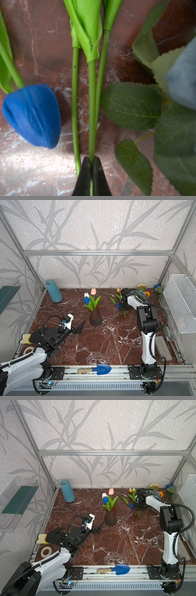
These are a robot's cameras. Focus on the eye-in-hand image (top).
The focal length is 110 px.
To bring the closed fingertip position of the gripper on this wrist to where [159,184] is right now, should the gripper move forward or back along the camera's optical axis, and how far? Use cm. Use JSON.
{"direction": "forward", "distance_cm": 2.3}

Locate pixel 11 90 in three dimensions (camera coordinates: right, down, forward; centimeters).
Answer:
(-7.0, -0.6, 8.5)

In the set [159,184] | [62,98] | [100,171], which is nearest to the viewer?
[100,171]

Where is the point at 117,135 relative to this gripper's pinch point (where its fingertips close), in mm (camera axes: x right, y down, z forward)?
(24, -18, 11)

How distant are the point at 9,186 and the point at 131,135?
127 millimetres

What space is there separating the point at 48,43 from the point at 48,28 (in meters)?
0.01

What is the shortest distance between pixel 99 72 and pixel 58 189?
114mm

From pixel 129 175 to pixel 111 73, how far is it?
8.1 centimetres

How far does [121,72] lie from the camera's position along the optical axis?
9.8 centimetres

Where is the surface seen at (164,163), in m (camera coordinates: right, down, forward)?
(0.043, 0.039, 0.074)

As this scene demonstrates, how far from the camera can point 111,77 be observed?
9.8 cm

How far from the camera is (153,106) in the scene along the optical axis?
0.243 feet

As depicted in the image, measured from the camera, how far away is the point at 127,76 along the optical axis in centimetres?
9.9

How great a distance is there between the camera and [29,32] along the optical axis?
86 mm

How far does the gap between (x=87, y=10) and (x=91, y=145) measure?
8.7cm

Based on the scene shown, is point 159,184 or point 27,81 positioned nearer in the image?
point 27,81

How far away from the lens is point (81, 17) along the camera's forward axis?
0.07m

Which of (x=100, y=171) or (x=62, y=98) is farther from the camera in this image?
(x=62, y=98)

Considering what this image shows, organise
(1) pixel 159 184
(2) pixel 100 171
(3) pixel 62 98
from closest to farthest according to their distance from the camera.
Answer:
(2) pixel 100 171 < (3) pixel 62 98 < (1) pixel 159 184

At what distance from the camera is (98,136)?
0.340ft

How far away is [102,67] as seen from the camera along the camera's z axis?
93 millimetres

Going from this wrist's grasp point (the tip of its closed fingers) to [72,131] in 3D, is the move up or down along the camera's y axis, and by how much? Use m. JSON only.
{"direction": "up", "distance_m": 0.023}

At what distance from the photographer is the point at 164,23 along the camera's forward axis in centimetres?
9.6

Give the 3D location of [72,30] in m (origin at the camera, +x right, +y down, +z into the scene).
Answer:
(-0.020, -0.049, 0.084)

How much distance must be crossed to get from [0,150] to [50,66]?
8.7 centimetres

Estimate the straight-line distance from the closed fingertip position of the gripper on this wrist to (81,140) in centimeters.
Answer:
1.9

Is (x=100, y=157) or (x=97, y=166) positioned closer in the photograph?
(x=97, y=166)
